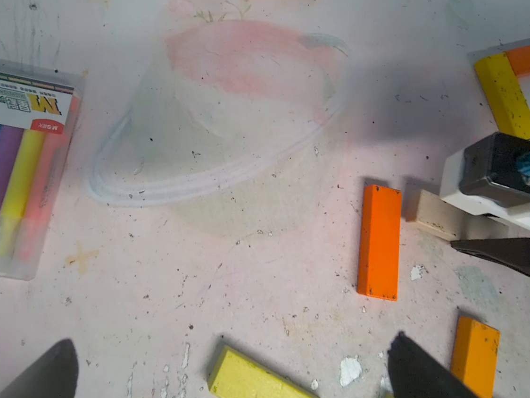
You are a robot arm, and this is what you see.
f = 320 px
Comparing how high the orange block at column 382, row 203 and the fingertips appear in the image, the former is higher.
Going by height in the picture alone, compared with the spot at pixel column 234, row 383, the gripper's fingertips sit higher.
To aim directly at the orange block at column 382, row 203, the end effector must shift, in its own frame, down.
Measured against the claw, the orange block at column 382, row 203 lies right.
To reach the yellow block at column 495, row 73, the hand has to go right.
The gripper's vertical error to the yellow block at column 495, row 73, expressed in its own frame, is 1.4 centimeters up.
